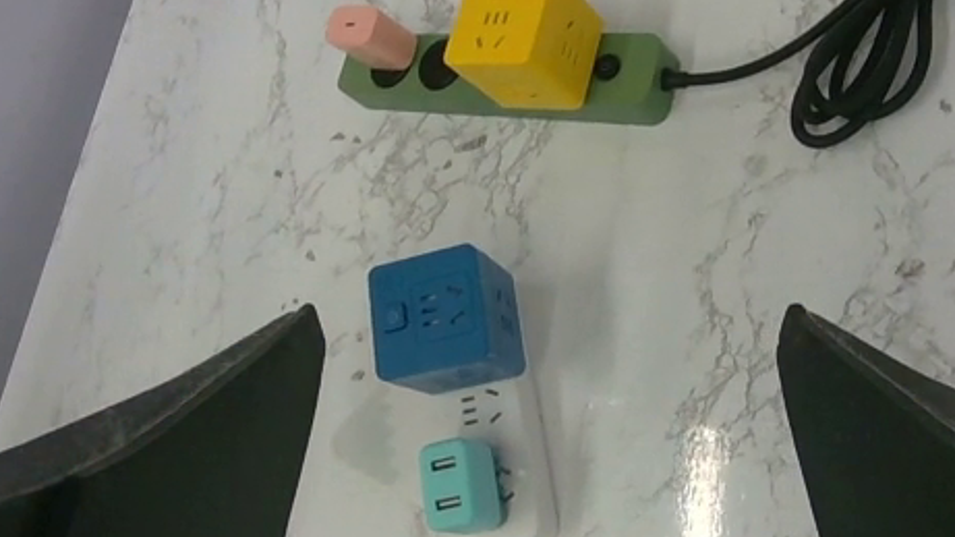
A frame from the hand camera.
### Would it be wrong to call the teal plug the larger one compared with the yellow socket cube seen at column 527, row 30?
yes

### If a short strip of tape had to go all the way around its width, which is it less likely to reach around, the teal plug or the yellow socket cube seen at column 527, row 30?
the yellow socket cube

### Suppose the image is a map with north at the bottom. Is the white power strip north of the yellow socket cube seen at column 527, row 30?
yes

